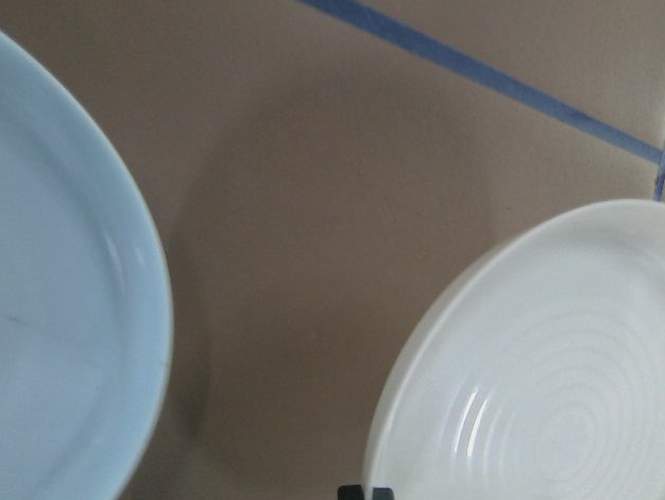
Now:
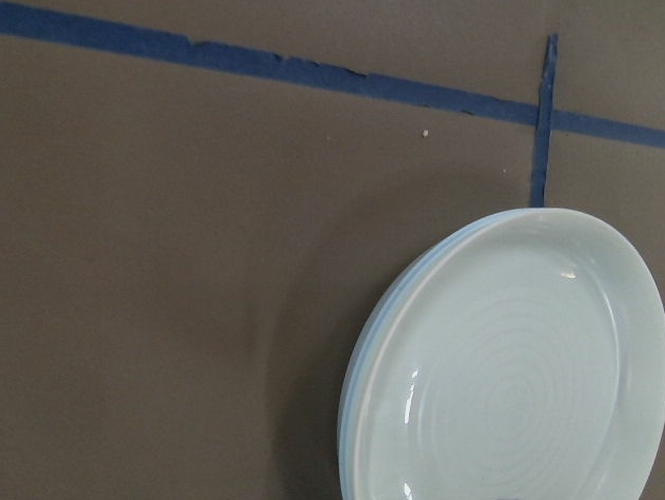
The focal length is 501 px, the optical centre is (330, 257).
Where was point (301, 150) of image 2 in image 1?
out of view
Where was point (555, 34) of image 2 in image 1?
out of view
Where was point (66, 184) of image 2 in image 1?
out of view
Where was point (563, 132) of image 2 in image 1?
out of view
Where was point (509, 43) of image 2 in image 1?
out of view
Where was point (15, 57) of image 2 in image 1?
out of view
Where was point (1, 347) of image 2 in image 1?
out of view
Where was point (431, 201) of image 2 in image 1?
out of view
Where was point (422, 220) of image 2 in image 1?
out of view
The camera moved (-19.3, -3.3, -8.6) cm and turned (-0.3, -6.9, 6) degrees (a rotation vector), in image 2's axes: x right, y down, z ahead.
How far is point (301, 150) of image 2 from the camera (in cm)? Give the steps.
Same point in image 1: out of view, so can't triangulate
Estimated depth ≈ 19.7 cm
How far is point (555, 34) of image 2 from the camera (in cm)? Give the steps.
Same point in image 1: out of view, so can't triangulate
Estimated depth ≈ 24.6 cm
